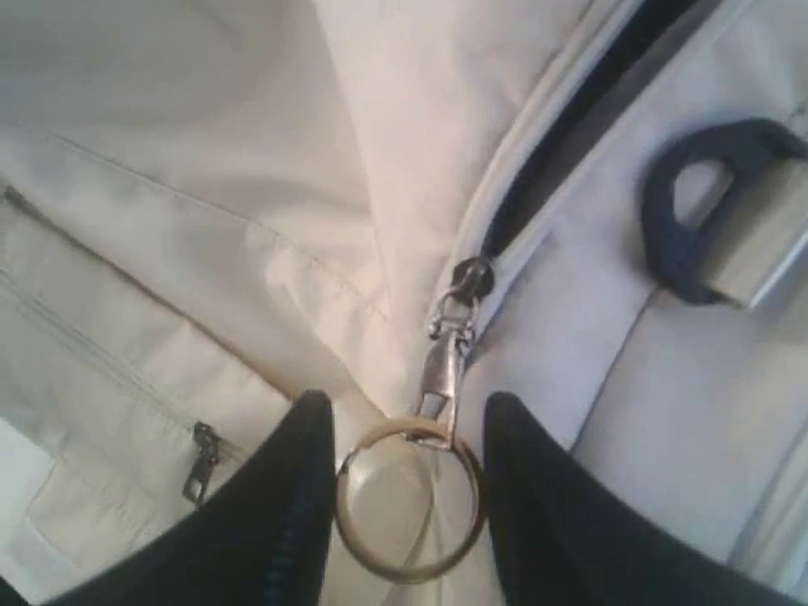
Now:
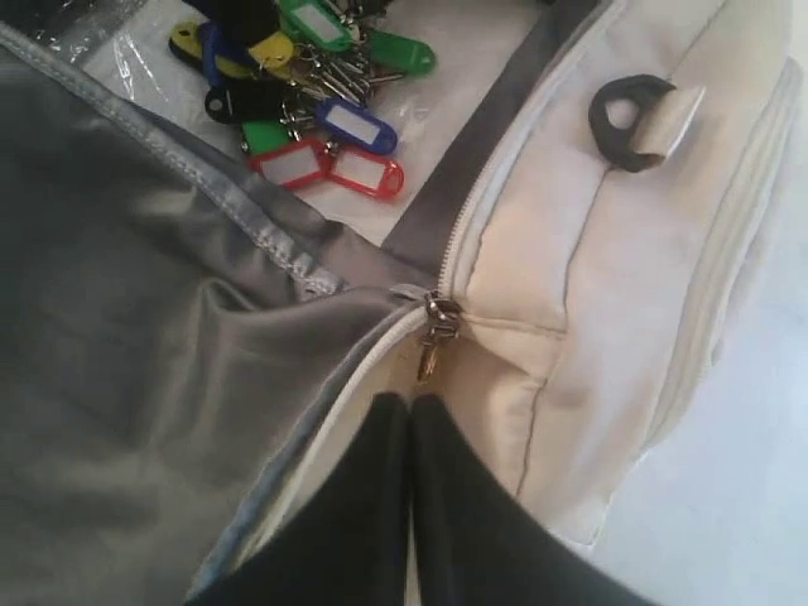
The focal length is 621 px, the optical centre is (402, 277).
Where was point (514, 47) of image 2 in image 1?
out of view
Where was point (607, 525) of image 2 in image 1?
out of view
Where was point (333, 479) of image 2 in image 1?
on the gripper
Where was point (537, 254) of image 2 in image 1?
hidden
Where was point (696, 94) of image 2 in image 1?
out of view
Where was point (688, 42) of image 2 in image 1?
out of view
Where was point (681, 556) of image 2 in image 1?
out of view
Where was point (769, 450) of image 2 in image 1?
out of view
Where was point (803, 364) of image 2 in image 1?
out of view
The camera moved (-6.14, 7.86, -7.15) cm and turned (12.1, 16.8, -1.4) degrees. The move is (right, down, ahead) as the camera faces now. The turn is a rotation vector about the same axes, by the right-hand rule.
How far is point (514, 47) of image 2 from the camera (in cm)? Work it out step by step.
Same point in image 1: out of view, so can't triangulate
Depth by eye ≈ 36.6 cm
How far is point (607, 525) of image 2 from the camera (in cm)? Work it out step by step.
Same point in image 1: out of view, so can't triangulate
Depth by eye ≈ 34.1 cm
